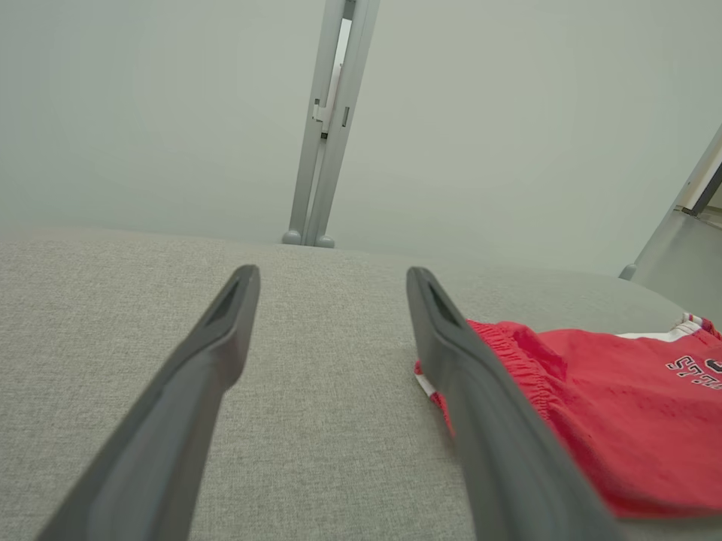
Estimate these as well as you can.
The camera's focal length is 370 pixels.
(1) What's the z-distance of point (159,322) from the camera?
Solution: 26.3 cm
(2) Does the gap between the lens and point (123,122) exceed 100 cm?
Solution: no
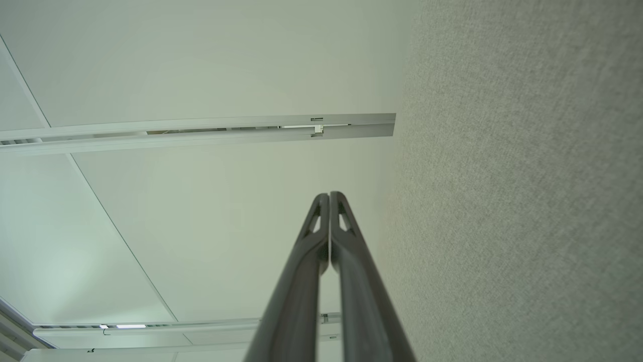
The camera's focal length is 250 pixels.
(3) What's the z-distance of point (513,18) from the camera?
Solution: 14.8 cm
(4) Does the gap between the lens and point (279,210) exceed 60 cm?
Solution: yes
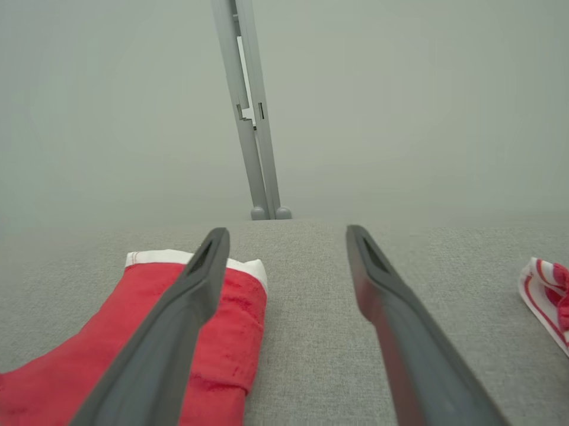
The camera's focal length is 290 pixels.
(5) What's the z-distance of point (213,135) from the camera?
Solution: 70.5 cm
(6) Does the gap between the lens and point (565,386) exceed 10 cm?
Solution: yes
